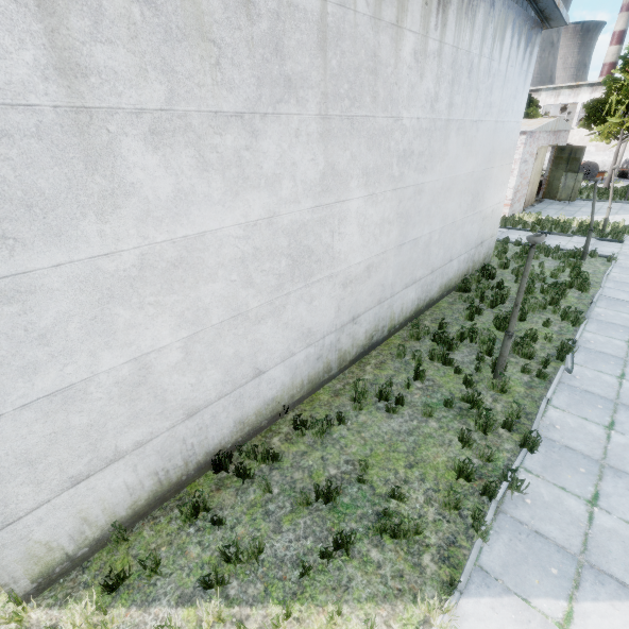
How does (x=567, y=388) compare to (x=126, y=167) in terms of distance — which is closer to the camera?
(x=126, y=167)

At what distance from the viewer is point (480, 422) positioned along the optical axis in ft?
20.9

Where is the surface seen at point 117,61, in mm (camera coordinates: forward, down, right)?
(3209, -2429, -1894)

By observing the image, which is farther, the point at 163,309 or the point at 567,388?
the point at 567,388

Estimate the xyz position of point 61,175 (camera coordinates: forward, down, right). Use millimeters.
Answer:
(3146, -1306, -2393)

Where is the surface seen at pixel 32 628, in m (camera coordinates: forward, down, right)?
(3.91, 3.67, -3.30)

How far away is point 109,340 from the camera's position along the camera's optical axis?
12.9 feet

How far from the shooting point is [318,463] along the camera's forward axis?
5.87 metres

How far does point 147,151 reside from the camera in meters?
3.63

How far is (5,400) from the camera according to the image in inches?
131

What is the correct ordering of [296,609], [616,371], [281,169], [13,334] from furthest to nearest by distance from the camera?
[616,371]
[281,169]
[296,609]
[13,334]

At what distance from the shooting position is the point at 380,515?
5.05 meters

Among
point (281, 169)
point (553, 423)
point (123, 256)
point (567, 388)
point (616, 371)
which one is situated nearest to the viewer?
point (123, 256)

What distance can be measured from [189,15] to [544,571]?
774cm

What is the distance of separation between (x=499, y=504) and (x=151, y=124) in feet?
22.5

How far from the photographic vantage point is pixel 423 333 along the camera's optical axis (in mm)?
9528

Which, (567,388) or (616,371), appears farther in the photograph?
(616,371)

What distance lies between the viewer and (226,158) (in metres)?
4.34

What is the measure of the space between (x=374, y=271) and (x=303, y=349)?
257 cm

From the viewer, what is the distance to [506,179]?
12.9 metres

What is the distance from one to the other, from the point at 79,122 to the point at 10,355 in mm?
2333

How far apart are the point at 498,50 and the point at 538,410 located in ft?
30.5

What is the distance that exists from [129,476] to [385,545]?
365 cm
